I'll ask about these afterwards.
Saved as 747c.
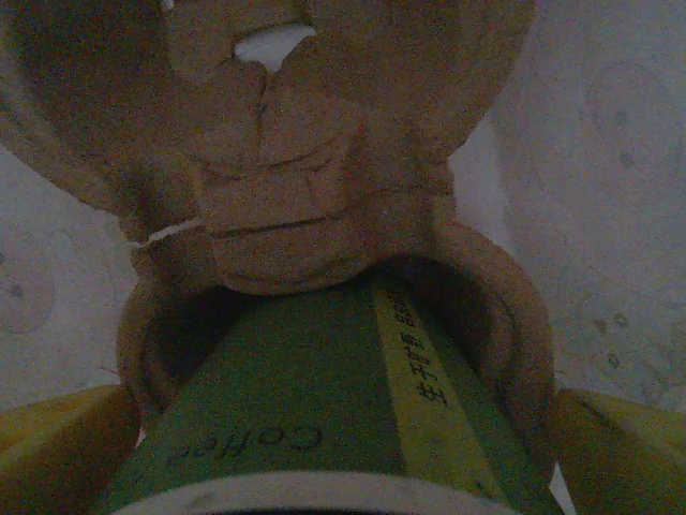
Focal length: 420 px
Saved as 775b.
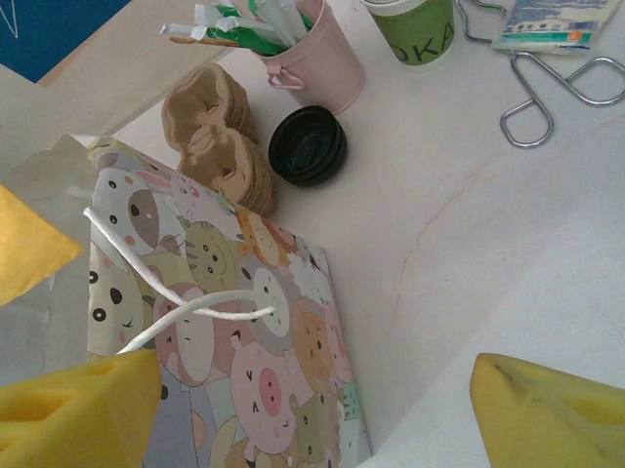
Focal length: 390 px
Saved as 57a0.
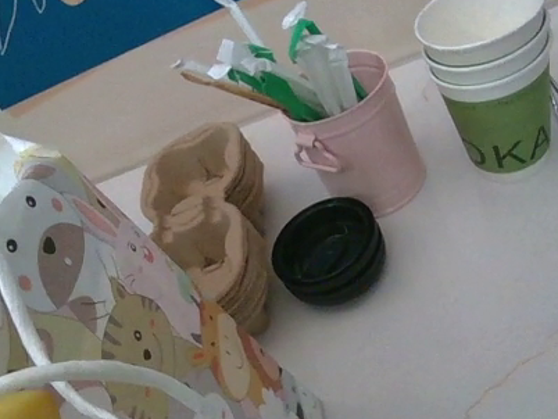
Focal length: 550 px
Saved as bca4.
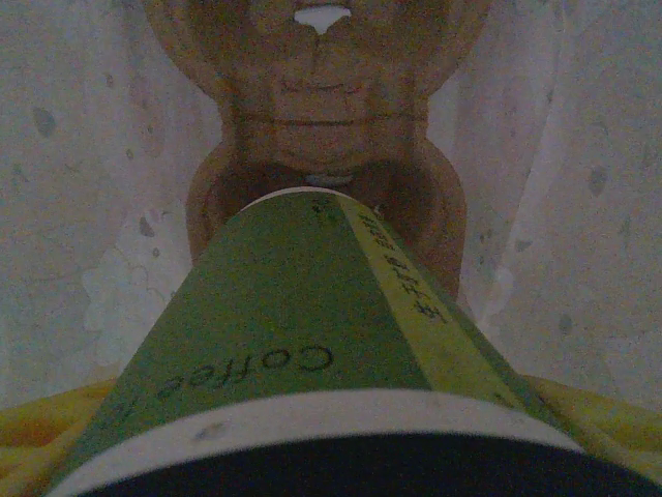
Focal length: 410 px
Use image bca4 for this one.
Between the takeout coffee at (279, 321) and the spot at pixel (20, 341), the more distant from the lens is the spot at pixel (20, 341).
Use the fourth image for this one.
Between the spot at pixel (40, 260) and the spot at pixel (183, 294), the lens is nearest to the spot at pixel (183, 294).
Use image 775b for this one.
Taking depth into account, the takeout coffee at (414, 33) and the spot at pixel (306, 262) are 248 millimeters apart.
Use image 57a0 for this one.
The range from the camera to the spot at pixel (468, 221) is 431 millimeters.
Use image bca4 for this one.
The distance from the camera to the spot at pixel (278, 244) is 90 millimeters.
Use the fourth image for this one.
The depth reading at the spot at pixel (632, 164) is 182 millimeters.
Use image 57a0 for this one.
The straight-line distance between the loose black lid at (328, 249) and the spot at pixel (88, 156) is 474 millimeters.
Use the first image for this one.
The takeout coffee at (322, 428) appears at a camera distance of 57 millimeters.
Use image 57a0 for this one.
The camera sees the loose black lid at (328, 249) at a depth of 447 millimeters.
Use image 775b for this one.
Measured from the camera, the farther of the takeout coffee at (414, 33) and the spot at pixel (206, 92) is the spot at pixel (206, 92).
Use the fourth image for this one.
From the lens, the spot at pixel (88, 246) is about 212 millimeters away.
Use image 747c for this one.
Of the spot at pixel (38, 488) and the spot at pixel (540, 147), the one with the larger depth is the spot at pixel (540, 147).
